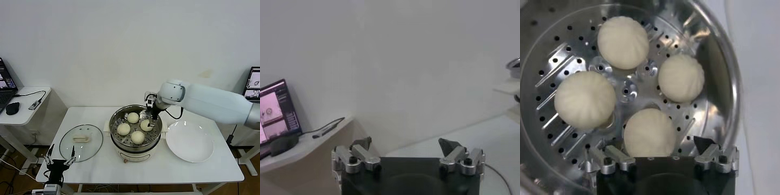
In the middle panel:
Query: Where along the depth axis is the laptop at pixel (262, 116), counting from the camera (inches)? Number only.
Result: 32.3
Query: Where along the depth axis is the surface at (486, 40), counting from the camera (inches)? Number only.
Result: 24.1
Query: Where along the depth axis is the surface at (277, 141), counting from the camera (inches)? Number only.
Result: 22.1
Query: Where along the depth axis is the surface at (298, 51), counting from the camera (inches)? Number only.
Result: 30.1
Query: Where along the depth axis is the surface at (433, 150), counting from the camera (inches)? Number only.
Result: 23.7
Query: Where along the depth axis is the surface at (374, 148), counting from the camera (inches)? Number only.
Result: 30.0
